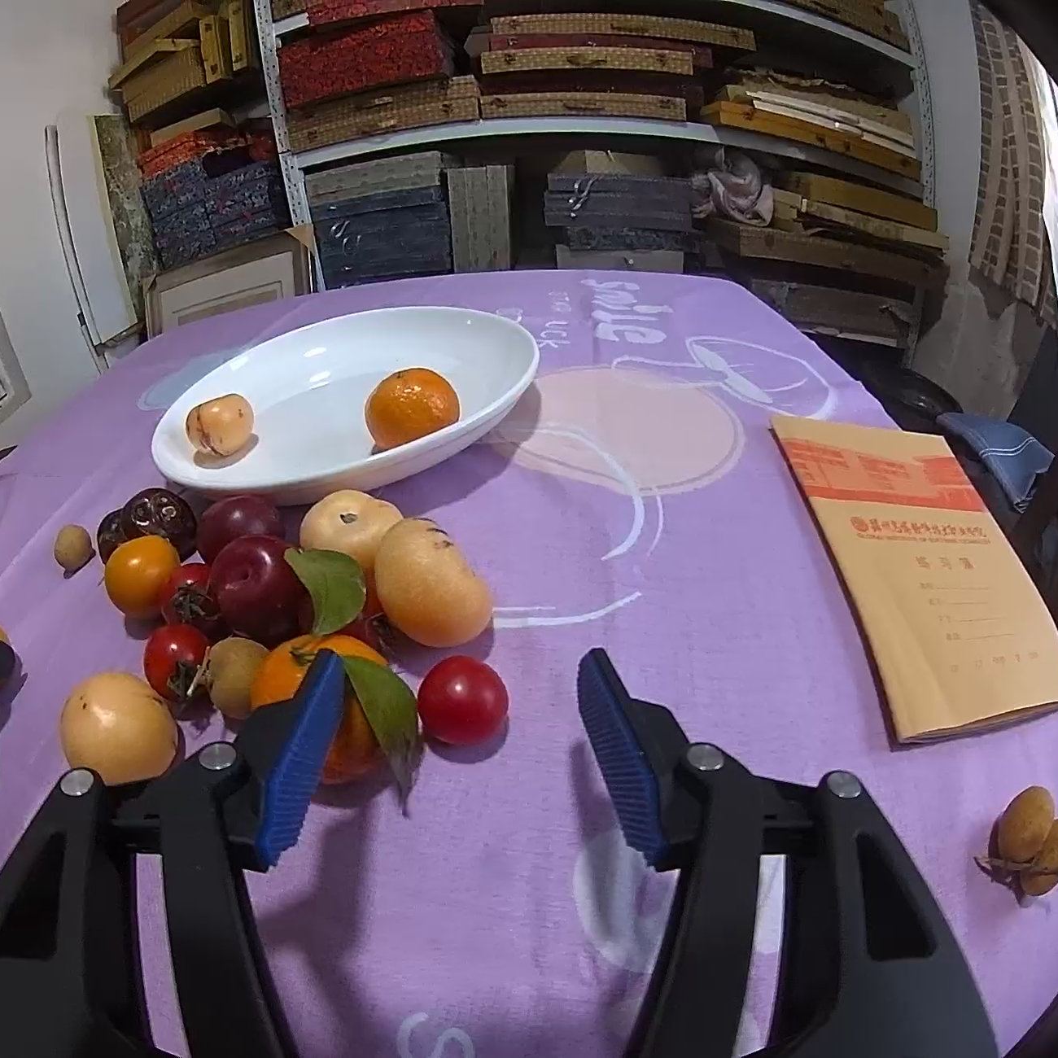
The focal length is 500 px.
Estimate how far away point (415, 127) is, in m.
0.964
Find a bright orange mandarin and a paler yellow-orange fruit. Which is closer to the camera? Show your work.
Bright orange mandarin: at (415, 402), depth: about 23.4 cm
Paler yellow-orange fruit: at (433, 596), depth: about 15.4 cm
Comparison: 15.4 < 23.4
Answer: paler yellow-orange fruit
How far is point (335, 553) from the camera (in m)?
0.164
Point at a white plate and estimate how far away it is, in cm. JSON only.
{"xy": [306, 383], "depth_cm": 36.6}
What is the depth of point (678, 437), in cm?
26.5
